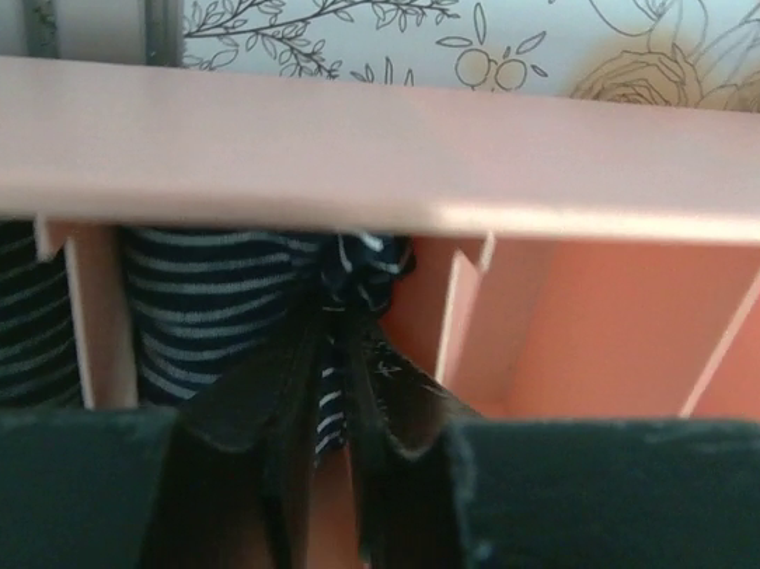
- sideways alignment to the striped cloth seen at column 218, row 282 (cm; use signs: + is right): -2.1
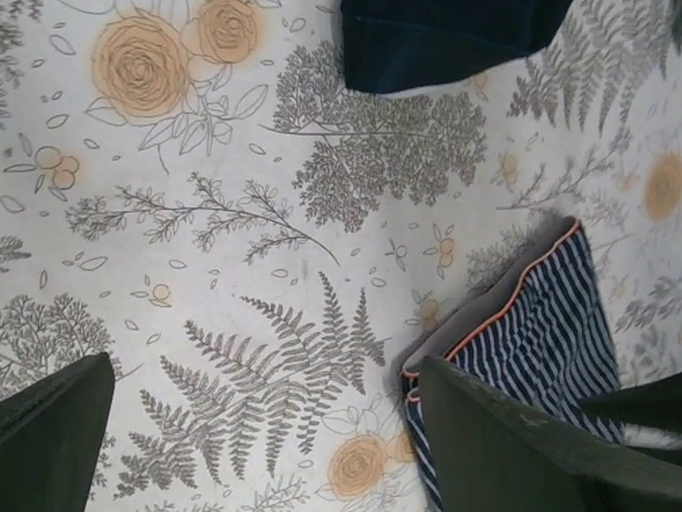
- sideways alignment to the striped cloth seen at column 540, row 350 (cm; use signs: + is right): 17.2
